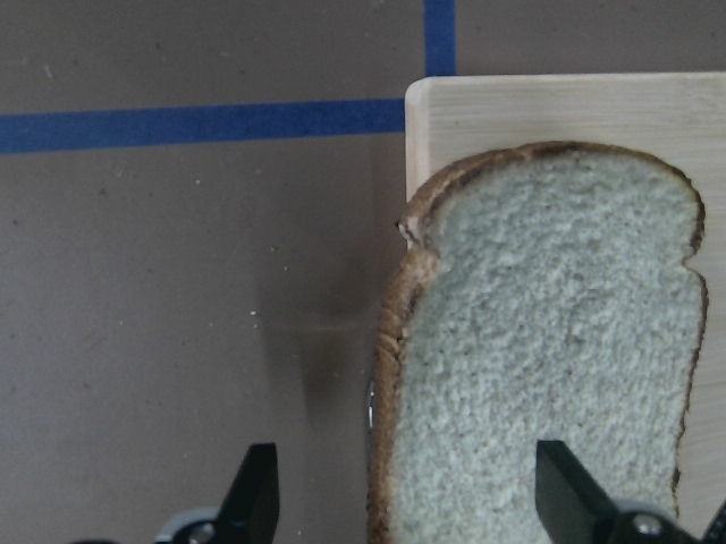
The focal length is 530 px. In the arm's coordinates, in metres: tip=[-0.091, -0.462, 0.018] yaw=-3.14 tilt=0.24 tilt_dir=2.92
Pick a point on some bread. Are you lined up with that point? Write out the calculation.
Bread: at (542, 314)
Going straight down, the gripper lands at: (404, 461)
Gap right in the image ≈ 0.043 m
Gap up in the image ≈ 0.044 m
Image right, in the arm's axes = (cos(yaw), sin(yaw)) = (cos(-3.14), sin(-3.14)) = (-1.000, -0.002)
Image up, in the arm's axes = (-sin(yaw), cos(yaw)) = (0.002, -1.000)
Move = gap right * image right + gap up * image up = 0.043 * (-1.000, -0.002) + 0.044 * (0.002, -1.000) = (-0.043, -0.044) m
Goal = tip + move = (-0.091, -0.462) + (-0.043, -0.044) = (-0.134, -0.506) m
Distance to move = sqrt((-0.043)^2 + (-0.044)^2) = 0.062 m
Lined up (within 0.02 m)? 0.062 >= 0.02, so no
